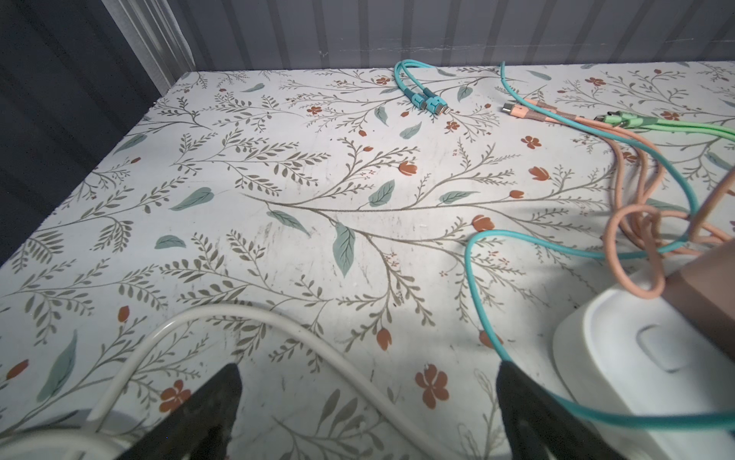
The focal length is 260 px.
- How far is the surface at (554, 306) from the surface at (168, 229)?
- Looks like 26.0 centimeters.
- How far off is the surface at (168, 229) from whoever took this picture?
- Maybe 19.0 centimeters.
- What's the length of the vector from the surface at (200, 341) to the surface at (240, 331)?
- About 2.2 centimeters apart.
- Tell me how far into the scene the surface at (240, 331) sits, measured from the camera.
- 14.6 centimeters from the camera.
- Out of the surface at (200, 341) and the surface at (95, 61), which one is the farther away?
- Looks like the surface at (95, 61).
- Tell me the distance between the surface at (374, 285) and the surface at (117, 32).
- Looks like 41.4 centimeters.
